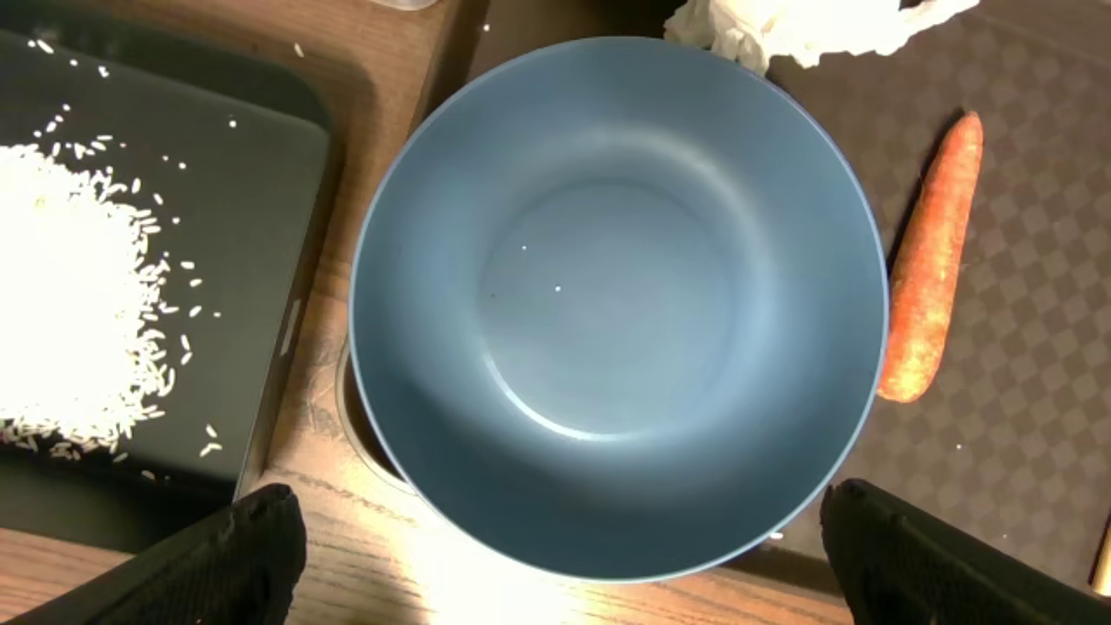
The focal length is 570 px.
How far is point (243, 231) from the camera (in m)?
0.236
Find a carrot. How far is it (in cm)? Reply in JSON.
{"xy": [927, 263], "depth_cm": 24.4}
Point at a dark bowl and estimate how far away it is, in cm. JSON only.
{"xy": [618, 283], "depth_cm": 25.2}
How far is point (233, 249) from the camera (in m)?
0.236
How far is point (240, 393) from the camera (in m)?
0.239
